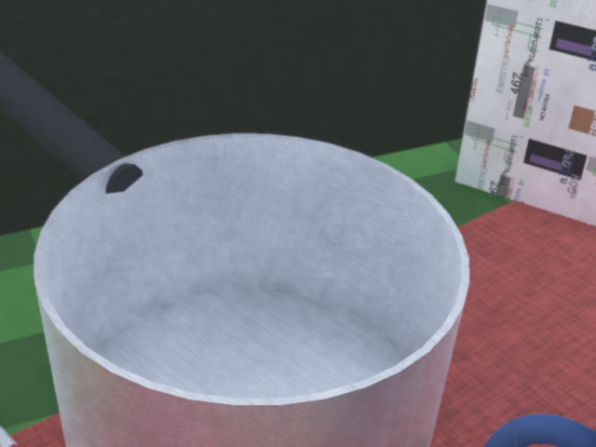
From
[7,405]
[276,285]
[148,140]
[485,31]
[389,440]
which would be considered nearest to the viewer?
[389,440]

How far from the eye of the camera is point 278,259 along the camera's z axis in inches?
18.89

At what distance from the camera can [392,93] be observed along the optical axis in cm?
102.3

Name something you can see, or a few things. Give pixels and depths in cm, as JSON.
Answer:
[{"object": "pot", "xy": [239, 290], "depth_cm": 49.1}]

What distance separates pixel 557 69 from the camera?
51.9 centimetres

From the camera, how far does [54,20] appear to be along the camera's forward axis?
0.817m

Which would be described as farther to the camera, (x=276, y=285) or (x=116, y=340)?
(x=276, y=285)

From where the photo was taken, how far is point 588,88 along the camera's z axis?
0.517 metres

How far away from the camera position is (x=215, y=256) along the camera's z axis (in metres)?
0.476

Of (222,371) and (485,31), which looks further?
(485,31)

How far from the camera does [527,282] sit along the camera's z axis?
51.4 centimetres

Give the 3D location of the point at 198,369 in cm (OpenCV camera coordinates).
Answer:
(-4.7, 6.8, 44.4)

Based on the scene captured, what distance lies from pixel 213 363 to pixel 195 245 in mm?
60

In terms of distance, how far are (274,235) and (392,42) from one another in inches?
22.00

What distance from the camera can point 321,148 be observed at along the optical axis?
0.438 meters

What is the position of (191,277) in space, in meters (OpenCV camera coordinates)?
(-0.054, 0.028, 0.478)

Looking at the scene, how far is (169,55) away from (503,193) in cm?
41.6

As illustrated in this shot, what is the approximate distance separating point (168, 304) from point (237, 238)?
1.94 inches
